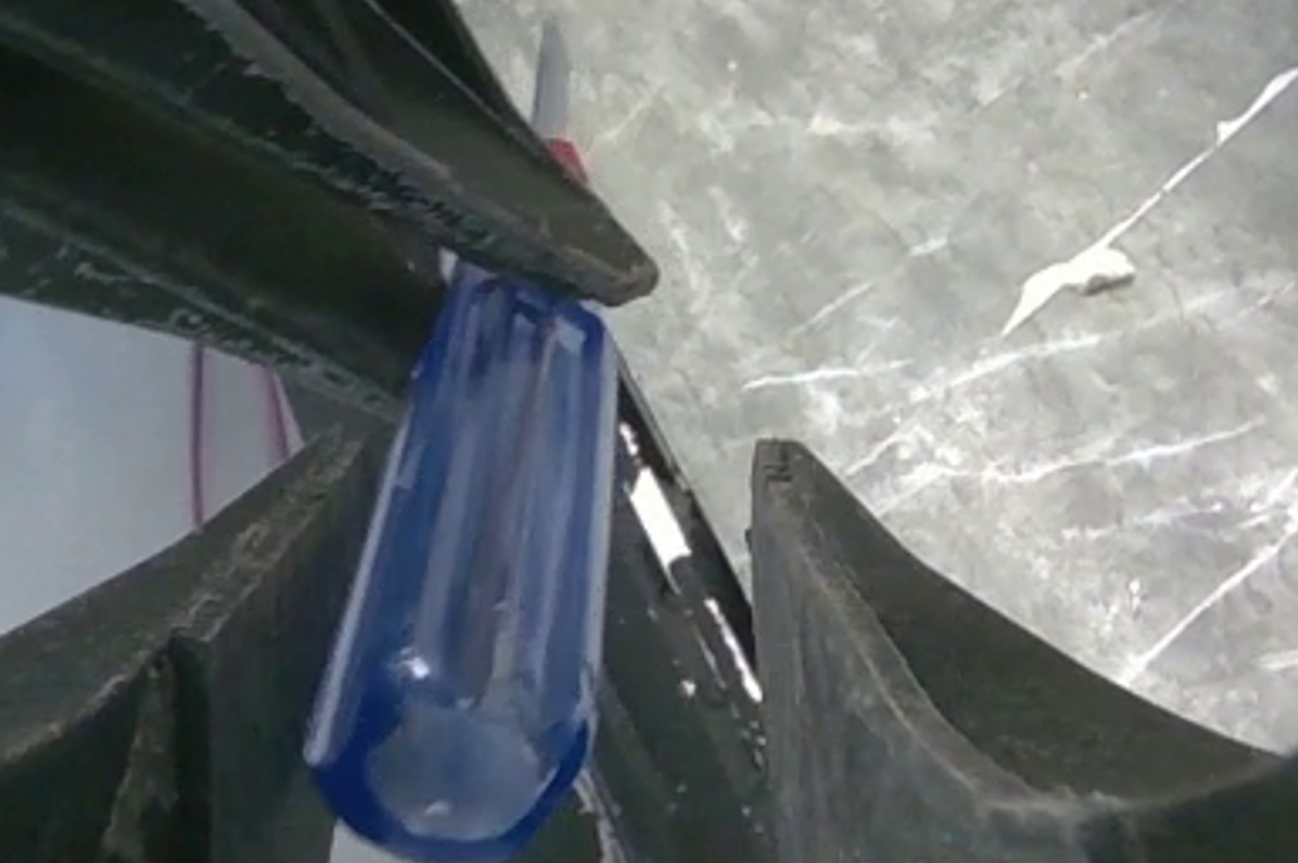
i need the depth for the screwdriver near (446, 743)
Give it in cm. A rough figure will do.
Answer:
11 cm
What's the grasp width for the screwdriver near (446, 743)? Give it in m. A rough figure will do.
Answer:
0.02 m
